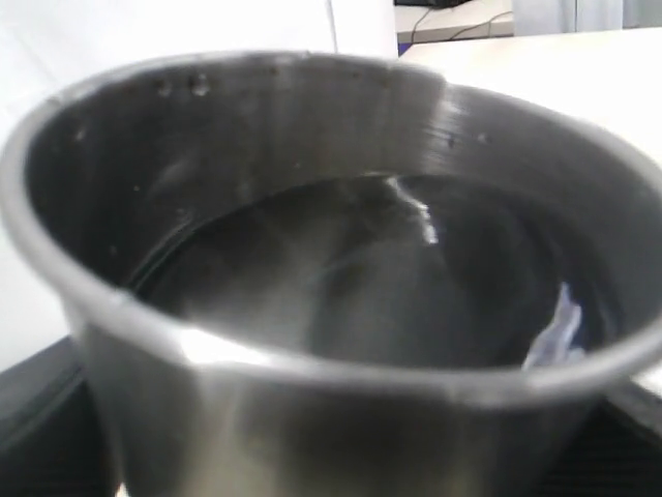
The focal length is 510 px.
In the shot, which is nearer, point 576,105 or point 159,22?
point 159,22

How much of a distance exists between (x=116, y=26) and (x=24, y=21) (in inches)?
3.13

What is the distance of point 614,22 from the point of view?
845mm

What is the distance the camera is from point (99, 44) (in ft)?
1.422

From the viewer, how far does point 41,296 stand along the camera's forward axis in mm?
414

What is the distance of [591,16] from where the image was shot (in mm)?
867

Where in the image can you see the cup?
(331, 259)

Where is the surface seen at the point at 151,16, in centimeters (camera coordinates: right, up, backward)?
(-16.4, 19.3, -47.4)

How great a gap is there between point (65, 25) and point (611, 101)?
54.7 cm

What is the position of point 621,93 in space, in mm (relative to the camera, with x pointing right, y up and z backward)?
(330, 148, -582)

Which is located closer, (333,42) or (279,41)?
(279,41)

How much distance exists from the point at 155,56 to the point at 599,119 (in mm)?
456

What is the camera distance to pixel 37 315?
41.3 centimetres

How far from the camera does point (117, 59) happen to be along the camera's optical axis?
1.475 ft

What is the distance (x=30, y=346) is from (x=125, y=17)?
0.946 ft

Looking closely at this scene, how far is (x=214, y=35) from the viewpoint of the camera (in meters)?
0.543

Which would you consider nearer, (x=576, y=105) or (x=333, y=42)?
(x=576, y=105)

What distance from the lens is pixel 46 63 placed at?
398mm
